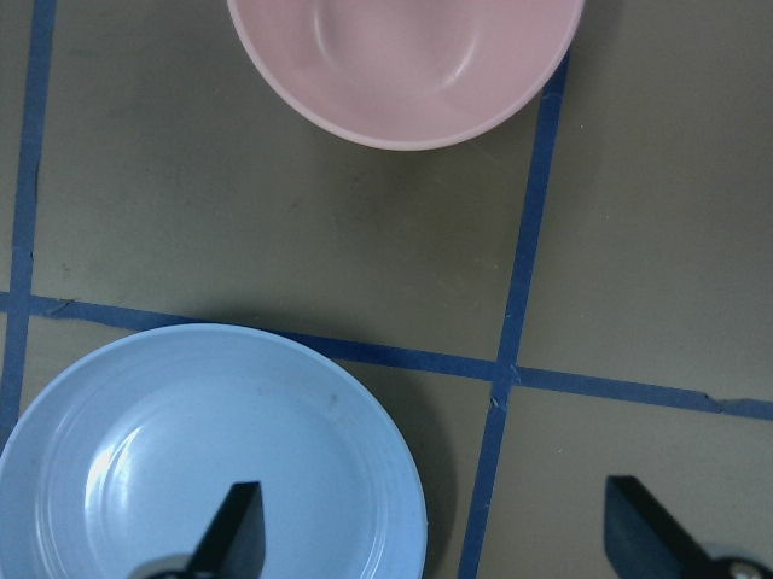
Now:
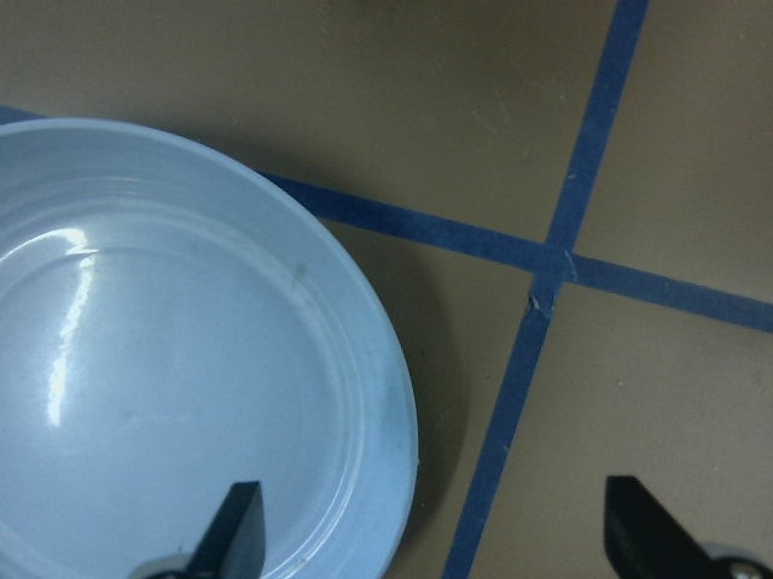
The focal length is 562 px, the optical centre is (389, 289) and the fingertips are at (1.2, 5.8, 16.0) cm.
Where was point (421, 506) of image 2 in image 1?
[432, 555]
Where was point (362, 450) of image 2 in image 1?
[387, 518]
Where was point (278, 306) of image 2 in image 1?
[319, 424]
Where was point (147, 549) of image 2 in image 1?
out of view
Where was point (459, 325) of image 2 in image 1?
[444, 422]
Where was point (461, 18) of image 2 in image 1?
[424, 223]
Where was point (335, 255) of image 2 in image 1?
[355, 387]
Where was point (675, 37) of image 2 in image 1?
[565, 223]
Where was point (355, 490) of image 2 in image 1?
[385, 547]
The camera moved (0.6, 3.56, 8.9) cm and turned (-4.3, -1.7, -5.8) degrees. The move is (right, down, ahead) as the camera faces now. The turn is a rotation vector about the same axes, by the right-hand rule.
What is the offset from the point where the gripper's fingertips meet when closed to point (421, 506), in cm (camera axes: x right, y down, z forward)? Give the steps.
Match in image 1: (432, 555)
Lens distortion: small
With the camera's turn undone = (432, 555) rotated by (4.3, 1.7, 5.8) degrees = (423, 509)
Disparity in y = 509 - 506 = 3 px, too small to triangulate
Estimated depth ≈ 20.8 cm
Right of the camera = (x - centre x) * depth / focal length = (421 - 389) * 20.8 / 562 = 1.2 cm
Down from the camera = (y - centre y) * depth / focal length = (506 - 289) * 20.8 / 562 = 8.0 cm
Offset = (right, down, depth) - fingertips = (1.2, 8.0, 20.8) - (1.2, 5.8, 16.0) = (0.0, 2.2, 4.8) cm
Between the fingers? no
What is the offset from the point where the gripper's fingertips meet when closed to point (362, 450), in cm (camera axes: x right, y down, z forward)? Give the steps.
Match in image 1: (387, 518)
Lens distortion: small
With the camera's turn undone = (387, 518) rotated by (4.3, 1.7, 5.8) degrees = (383, 470)
Disparity in x = 383 - 362 = 21 px
Pixels from centre = 383 - 389 = -6 px
Depth = (focal length * move right - pixels from centre * move ahead) / disparity = (562 * 0.6 - (-6) * 8.9) / 21 = (337.2 - (-53.4)) / 21 = 390.6 / 21 = 18.6 cm
Right of the camera = (x - centre x) * depth / focal length = (362 - 389) * 18.6 / 562 = -0.9 cm
Down from the camera = (y - centre y) * depth / focal length = (450 - 289) * 18.6 / 562 = 5.3 cm
Offset = (right, down, depth) - fingertips = (-0.9, 5.3, 18.6) - (1.2, 5.8, 16.0) = (-2.1, -0.5, 2.6) cm
Between the fingers? no
